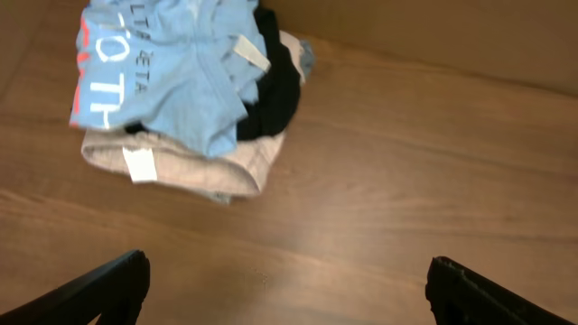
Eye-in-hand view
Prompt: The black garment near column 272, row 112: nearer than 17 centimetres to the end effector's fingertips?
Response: No.

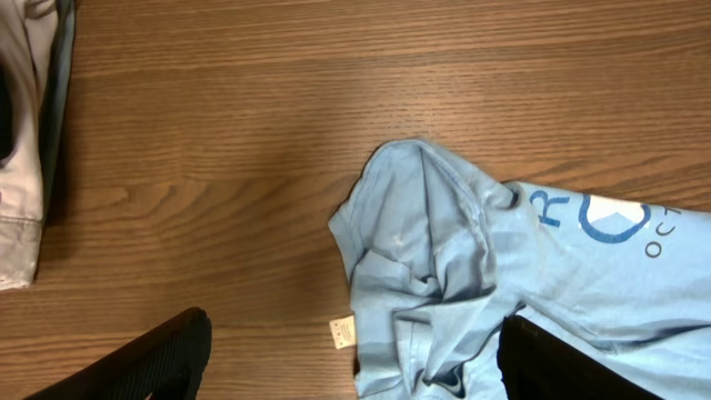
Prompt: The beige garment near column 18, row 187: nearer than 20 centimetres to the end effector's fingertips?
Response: No.

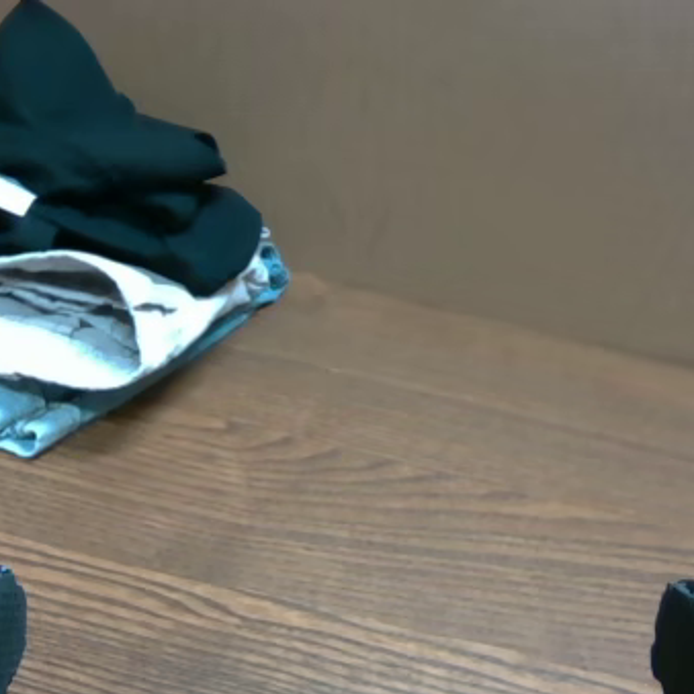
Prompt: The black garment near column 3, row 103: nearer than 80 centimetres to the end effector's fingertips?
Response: Yes.

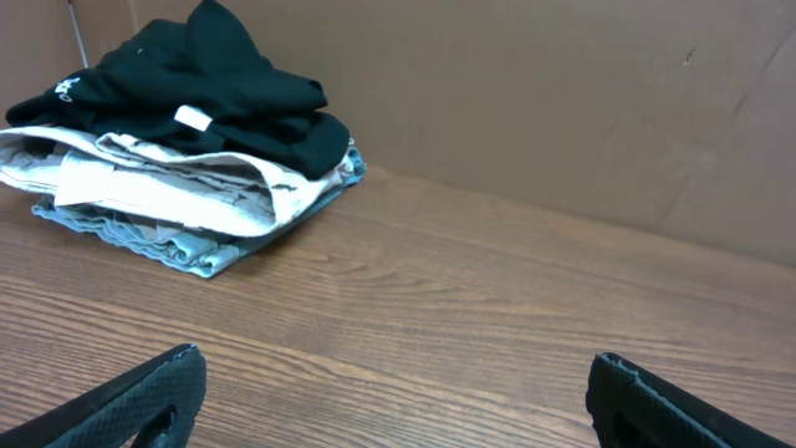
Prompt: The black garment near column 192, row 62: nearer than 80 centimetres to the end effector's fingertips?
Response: Yes.

